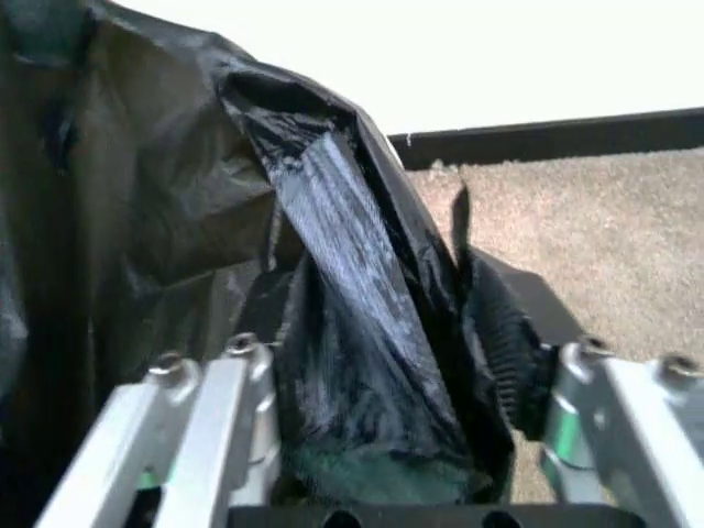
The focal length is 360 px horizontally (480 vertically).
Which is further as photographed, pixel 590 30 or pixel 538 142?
pixel 538 142

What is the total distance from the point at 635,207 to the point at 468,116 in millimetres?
256

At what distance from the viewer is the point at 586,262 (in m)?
0.470

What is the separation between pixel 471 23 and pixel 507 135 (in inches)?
5.95

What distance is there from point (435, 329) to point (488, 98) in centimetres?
47.7

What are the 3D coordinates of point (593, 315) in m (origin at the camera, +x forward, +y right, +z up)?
(0.430, 0.298, -0.043)

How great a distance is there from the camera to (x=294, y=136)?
12.0cm

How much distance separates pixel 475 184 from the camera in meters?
0.553

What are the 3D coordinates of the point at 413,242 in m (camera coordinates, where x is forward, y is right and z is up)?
(0.111, 0.020, 0.006)

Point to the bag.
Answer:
[330, 242]

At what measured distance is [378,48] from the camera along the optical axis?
472 mm

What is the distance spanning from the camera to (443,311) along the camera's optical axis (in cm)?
11.0

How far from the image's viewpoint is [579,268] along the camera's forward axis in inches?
18.36

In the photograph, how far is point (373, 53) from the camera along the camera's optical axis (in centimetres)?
47.5

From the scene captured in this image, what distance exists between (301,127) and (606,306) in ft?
1.526

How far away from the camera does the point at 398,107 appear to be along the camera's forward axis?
523 mm

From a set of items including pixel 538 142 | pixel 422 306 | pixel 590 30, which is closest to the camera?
pixel 422 306

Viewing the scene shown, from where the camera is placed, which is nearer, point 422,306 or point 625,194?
point 422,306
